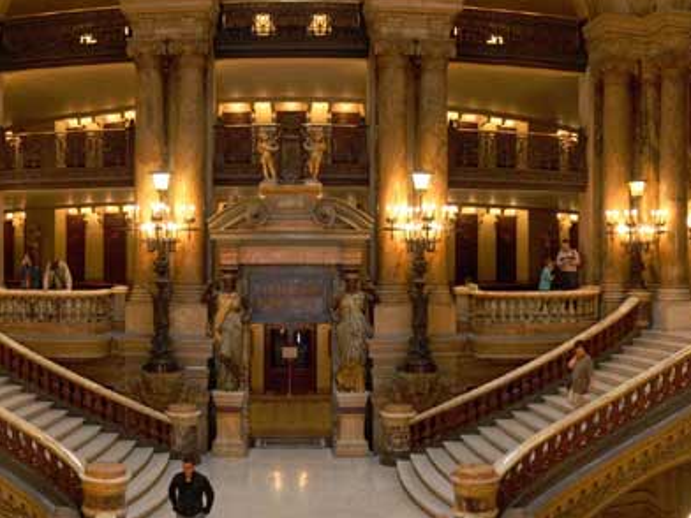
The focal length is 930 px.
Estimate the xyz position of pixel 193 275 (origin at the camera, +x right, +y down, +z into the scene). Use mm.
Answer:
(-3292, 363, 19809)

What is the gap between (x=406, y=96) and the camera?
66.4ft

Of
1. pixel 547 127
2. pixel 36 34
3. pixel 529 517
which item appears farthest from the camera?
pixel 547 127

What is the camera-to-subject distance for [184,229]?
19820 mm

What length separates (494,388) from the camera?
55.9 feet

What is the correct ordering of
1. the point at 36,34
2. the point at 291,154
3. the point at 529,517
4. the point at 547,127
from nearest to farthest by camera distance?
the point at 529,517 < the point at 291,154 < the point at 36,34 < the point at 547,127

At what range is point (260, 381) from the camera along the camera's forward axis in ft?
76.4

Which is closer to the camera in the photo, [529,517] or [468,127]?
[529,517]

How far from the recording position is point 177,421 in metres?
15.7

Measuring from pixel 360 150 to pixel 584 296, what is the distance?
19.3 feet

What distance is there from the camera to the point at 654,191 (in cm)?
2076

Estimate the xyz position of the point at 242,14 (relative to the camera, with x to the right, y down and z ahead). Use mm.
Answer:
(-2380, -5591, 21376)

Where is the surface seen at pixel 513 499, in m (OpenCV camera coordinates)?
(2.35, 3.37, 13.00)

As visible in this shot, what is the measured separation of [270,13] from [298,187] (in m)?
5.79

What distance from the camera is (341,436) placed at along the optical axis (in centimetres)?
1711

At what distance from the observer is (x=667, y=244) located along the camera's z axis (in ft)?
67.2

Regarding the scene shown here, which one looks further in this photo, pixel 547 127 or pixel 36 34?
pixel 547 127

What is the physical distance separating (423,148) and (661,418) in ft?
26.5

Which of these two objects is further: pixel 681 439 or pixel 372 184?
pixel 372 184

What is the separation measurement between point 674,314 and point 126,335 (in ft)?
38.2

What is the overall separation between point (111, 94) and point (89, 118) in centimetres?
108

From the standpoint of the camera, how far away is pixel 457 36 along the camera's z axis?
21555mm

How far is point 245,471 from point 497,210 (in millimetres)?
12667
